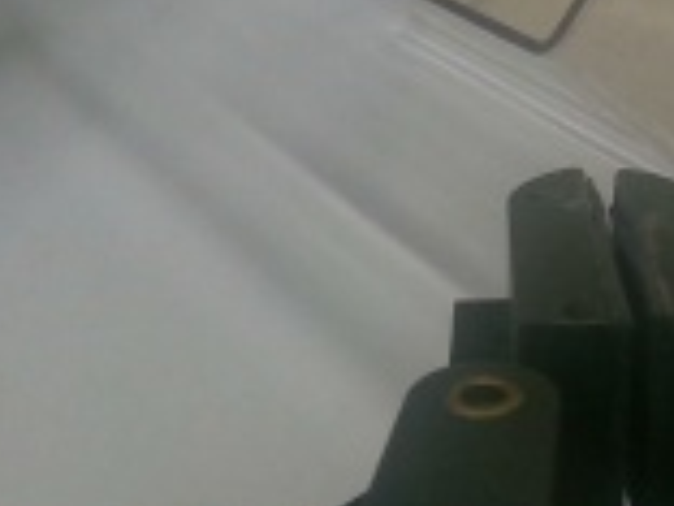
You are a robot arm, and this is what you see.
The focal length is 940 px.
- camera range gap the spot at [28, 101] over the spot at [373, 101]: 2.1 in
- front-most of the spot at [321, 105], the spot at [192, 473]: the spot at [192, 473]
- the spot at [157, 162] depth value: 12.0 in
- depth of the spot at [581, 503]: 3.2 in
